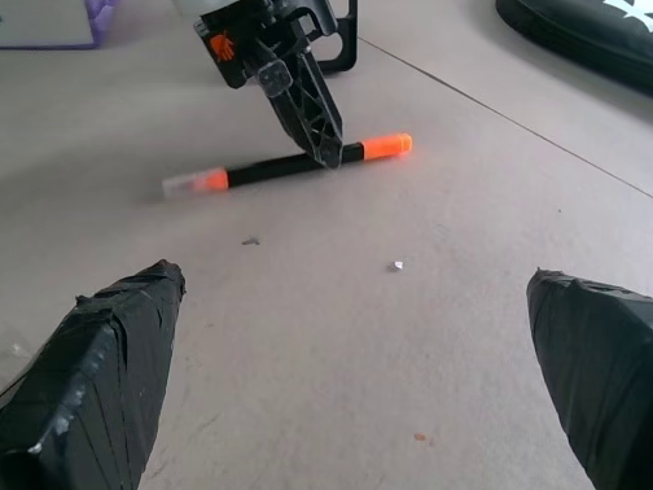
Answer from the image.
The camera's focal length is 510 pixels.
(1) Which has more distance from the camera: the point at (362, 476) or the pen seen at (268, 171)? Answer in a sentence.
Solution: The pen seen at (268, 171) is deeper.
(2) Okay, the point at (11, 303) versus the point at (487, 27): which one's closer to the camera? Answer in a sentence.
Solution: Pretty sure it's the point at (11, 303).
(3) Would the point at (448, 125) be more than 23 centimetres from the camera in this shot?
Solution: yes
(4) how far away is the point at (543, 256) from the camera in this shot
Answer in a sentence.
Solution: Its depth is about 25.0 centimetres.
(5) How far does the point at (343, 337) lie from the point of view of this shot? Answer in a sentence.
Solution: The camera is 20.8 centimetres from the point at (343, 337).
